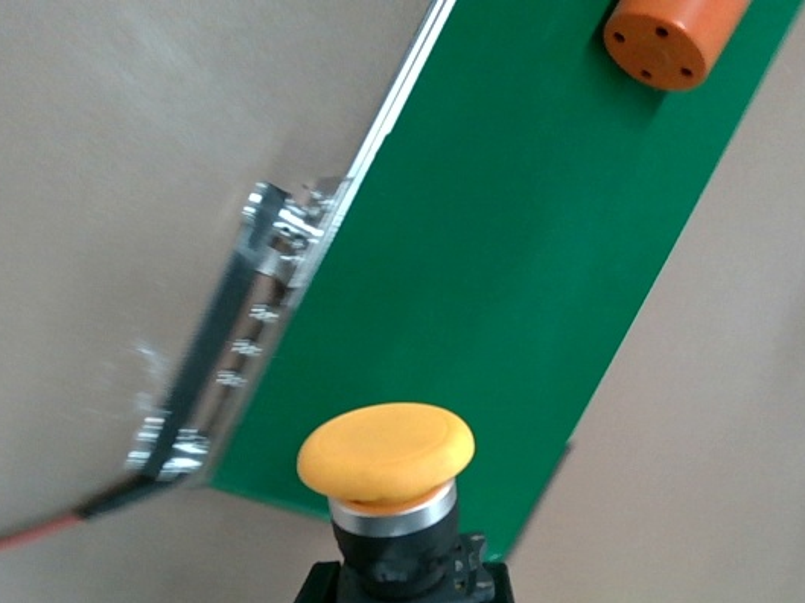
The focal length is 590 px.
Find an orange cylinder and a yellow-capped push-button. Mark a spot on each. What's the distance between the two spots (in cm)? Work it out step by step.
Orange cylinder: pixel (667, 44), depth: about 22.0 cm
Yellow-capped push-button: pixel (379, 457), depth: about 12.4 cm
Gap in the image plane: about 17.1 cm
Depth gap = 22.0 - 12.4 = 9.6 cm
Straight-line distance = sqrt(gap in the image plane^2 + depth gap^2) = sqrt(17.1^2 + 9.6^2) = 19.6 cm
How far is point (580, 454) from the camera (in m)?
0.391
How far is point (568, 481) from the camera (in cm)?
39.4
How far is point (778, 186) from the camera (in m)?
0.395
